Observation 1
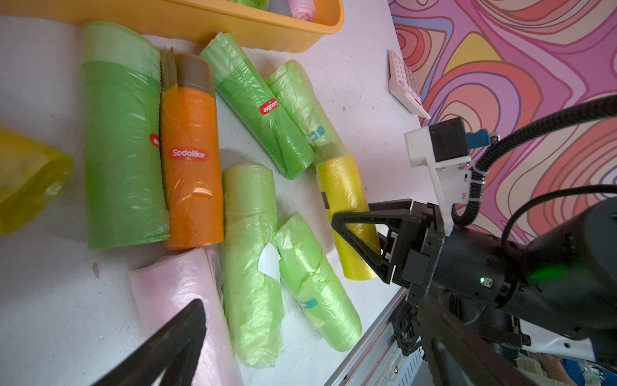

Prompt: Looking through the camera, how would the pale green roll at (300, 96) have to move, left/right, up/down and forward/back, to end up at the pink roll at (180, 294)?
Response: Left 77 mm, down 165 mm and back 100 mm.

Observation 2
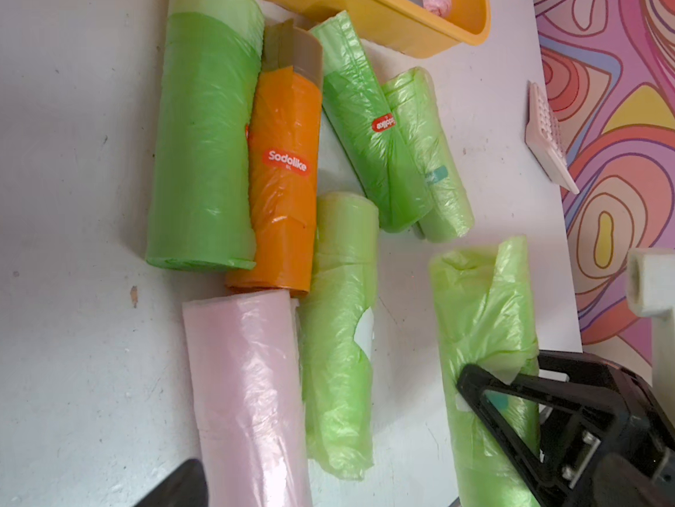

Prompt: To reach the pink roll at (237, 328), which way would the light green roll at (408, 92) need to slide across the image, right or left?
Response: Left.

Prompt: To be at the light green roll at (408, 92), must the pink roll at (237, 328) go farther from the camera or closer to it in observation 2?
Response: Farther.

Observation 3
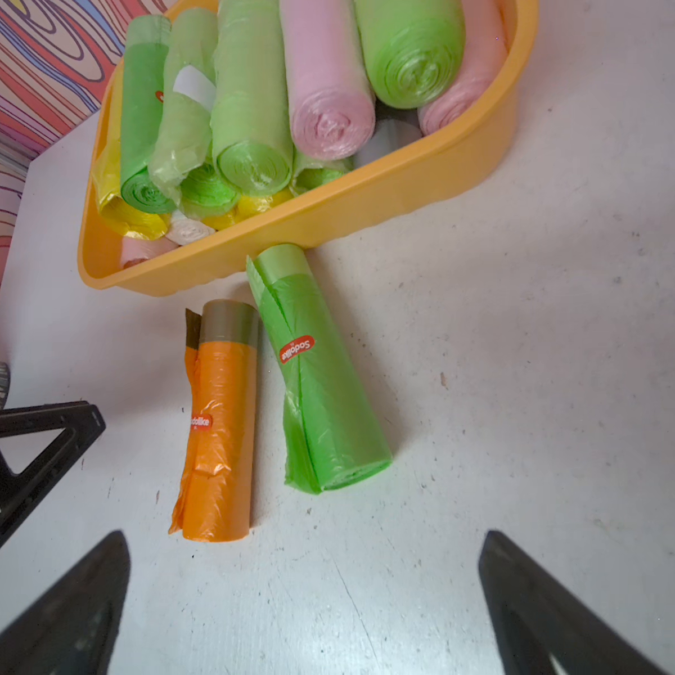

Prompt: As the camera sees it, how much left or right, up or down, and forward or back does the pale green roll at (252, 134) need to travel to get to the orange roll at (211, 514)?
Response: Left 29 mm, down 211 mm and forward 21 mm.

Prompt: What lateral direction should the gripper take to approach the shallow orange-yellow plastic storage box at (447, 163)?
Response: Right.

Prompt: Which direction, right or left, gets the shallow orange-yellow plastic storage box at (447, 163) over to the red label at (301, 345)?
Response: Left.

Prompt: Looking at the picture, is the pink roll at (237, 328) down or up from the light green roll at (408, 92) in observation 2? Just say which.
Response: Down.

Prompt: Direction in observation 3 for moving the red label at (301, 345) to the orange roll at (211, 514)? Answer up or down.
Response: Down.

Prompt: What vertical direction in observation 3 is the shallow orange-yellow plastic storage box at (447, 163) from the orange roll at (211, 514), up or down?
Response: Up.

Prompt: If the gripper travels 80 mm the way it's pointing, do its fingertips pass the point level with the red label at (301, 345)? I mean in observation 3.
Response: No.

